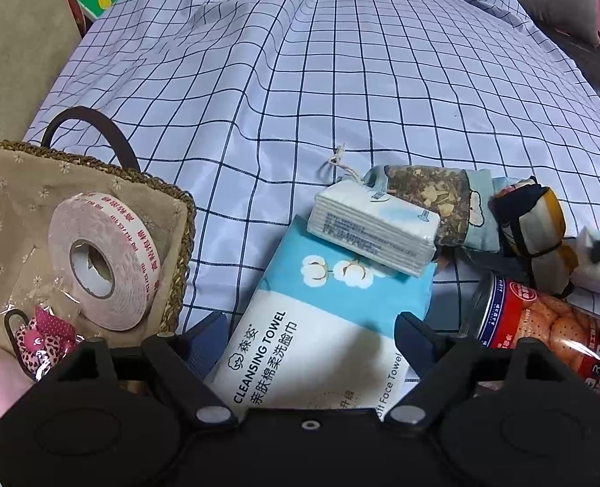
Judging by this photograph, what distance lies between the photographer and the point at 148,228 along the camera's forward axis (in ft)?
0.590

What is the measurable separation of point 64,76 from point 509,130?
68.9 cm

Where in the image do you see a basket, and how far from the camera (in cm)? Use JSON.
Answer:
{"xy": [179, 235], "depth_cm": 16.4}

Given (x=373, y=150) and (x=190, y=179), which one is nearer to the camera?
(x=190, y=179)

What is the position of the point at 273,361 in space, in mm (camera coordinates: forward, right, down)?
(159, -14, 59)

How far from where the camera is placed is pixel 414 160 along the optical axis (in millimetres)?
274

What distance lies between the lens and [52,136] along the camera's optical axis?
163 mm

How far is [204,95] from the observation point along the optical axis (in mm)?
283

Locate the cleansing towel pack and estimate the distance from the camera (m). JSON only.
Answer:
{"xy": [331, 332], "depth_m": 0.168}

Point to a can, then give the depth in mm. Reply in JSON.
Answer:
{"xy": [574, 341], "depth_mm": 136}

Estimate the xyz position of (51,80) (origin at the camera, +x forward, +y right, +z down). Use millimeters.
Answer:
(420, -459, -296)

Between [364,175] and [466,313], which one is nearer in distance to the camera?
[466,313]

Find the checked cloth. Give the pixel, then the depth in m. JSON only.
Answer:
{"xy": [352, 86], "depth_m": 0.320}

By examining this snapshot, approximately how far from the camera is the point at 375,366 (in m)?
0.160

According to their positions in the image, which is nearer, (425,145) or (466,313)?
(466,313)

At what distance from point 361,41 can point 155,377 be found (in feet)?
1.430

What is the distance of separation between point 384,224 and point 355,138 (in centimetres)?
14.0

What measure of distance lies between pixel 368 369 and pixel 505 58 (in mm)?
483

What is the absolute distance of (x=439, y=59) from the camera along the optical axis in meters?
0.351

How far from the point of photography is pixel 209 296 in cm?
23.6

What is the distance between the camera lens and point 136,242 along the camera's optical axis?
0.551 feet
